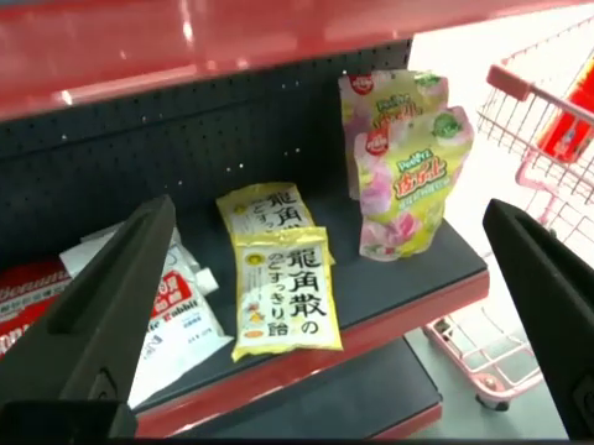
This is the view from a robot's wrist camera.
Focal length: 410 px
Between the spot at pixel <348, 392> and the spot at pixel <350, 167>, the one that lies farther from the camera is the spot at pixel <348, 392>.
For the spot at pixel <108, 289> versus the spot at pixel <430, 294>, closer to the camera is the spot at pixel <108, 289>.
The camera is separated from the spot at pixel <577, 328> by 8.6 cm.
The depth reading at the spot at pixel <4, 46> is 16.4 cm.
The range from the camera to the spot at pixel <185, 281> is 51.4 cm.
